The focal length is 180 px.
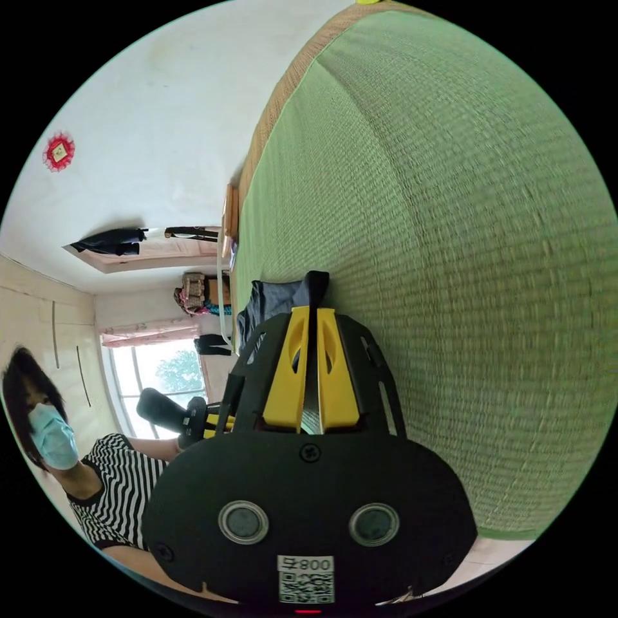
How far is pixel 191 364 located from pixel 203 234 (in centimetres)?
359.2

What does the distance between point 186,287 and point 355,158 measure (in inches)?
142.71

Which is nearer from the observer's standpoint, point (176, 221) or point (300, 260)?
point (300, 260)

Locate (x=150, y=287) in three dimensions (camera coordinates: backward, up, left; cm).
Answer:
(-306.0, 61.6, 358.3)

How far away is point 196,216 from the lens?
1400 mm

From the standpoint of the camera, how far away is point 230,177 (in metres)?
1.04

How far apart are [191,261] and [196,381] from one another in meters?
3.10

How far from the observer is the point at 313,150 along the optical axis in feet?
0.82

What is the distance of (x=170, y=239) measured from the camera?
1.85m

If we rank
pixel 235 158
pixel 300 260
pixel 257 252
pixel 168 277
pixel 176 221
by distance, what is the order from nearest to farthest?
pixel 300 260
pixel 257 252
pixel 235 158
pixel 176 221
pixel 168 277

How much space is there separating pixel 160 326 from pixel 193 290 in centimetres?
146.5

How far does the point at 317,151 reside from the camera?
0.24 m

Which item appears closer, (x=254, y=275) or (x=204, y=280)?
(x=254, y=275)

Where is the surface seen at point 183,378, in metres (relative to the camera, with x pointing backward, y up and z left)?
(-3.799, -1.625, 3.309)

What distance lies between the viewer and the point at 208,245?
7.577 feet

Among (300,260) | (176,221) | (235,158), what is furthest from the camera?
(176,221)

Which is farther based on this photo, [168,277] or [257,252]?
[168,277]

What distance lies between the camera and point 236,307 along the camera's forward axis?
1.25 metres

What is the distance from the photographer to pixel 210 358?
3946 mm

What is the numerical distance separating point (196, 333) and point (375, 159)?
4.64m

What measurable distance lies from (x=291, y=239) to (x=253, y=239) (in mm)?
426

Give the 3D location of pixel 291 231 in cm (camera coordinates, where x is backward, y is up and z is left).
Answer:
(-35.0, 17.2, 4.2)

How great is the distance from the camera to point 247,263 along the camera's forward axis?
2.738 ft
